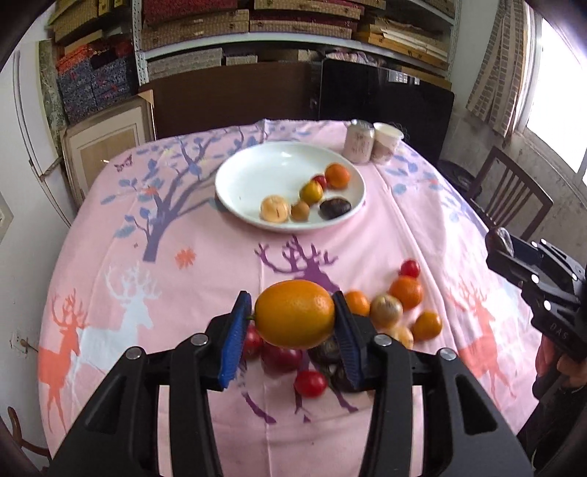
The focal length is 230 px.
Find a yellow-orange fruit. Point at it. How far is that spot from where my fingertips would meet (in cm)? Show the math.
Where the fingertips would meet: at (289, 300), depth ~ 13.1 cm
Yellow-orange fruit: at (294, 314), depth ~ 10.0 cm
Forward = object depth - fingertip depth = 10.0 - 13.1 = -3.1 cm
Right of the fingertips ~ 0.2 cm
Down from the fingertips ~ -0.2 cm
Distance = sqrt(forward**2 + right**2 + down**2) = sqrt((-3.1)**2 + 0.2**2 + (-0.2)**2) = 3.1 cm
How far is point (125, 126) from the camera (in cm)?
80.7
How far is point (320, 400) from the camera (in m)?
0.189
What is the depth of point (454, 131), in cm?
118.1
